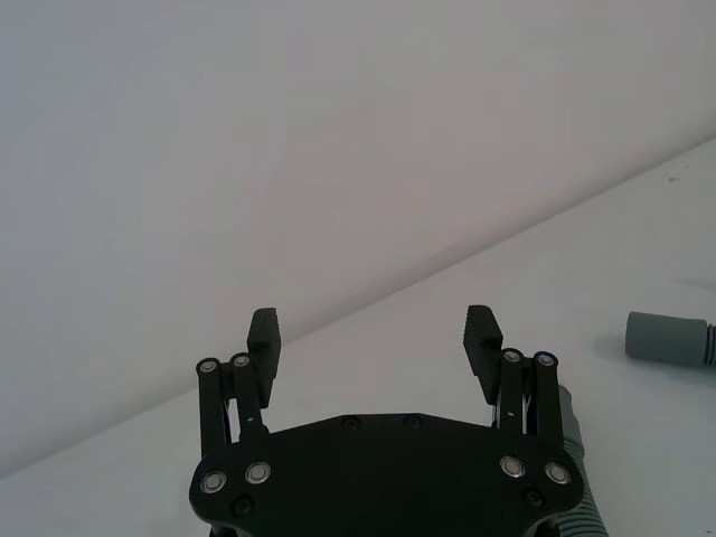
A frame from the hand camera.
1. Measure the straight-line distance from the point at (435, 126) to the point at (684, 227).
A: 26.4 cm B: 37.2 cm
A
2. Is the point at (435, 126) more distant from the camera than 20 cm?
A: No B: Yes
B
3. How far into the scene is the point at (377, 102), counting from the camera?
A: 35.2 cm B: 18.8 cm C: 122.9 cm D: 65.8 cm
A
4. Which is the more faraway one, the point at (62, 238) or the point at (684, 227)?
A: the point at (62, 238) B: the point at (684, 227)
B
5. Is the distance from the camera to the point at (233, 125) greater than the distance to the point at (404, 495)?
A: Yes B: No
A
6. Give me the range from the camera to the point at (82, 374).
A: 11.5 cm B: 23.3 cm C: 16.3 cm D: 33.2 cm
D
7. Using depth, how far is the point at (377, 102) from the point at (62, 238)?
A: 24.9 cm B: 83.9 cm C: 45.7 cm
A
